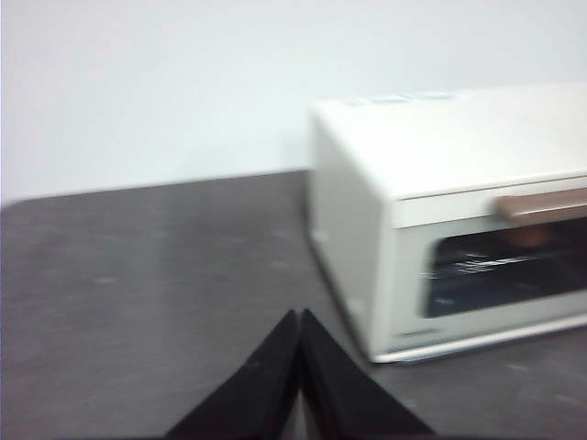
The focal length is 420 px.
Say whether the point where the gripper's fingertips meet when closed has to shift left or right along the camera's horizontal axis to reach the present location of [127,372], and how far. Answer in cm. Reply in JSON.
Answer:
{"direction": "left", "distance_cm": 16.9}

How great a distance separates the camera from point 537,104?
437 mm

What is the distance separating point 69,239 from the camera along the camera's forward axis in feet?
1.954

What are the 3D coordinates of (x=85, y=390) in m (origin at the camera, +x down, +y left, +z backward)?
(0.157, 0.199, -0.388)

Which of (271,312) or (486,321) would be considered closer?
(486,321)

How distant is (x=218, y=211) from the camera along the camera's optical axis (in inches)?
25.87

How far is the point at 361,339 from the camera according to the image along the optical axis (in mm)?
401

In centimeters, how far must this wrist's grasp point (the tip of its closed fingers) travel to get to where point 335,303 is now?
36.6

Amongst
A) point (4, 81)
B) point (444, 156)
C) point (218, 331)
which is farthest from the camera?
point (4, 81)

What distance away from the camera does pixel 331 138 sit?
39.7cm

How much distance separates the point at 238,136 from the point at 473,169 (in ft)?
1.567

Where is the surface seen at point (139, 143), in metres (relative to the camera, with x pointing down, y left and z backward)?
(-0.126, 0.262, -0.683)

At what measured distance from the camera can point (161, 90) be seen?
2.120 ft

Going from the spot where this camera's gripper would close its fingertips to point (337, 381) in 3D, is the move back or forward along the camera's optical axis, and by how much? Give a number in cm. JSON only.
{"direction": "back", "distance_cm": 4.3}

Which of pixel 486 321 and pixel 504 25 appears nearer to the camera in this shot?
pixel 486 321

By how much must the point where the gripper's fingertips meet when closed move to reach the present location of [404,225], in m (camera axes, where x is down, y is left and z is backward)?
(-0.026, -0.074, -0.176)

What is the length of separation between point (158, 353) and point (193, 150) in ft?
1.262

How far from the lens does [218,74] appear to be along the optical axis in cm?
65.2

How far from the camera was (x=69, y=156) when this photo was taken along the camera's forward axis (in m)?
0.670

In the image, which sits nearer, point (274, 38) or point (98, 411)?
point (98, 411)

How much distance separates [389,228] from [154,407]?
0.861 ft

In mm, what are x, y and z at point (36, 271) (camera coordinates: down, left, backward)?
(66, 338, -536)

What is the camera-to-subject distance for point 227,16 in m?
0.612

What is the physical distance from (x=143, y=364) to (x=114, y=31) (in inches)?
18.07

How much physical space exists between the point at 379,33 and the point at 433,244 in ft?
1.562

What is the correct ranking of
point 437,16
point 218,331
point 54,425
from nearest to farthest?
point 54,425, point 218,331, point 437,16

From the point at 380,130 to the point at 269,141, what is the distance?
1.236 feet
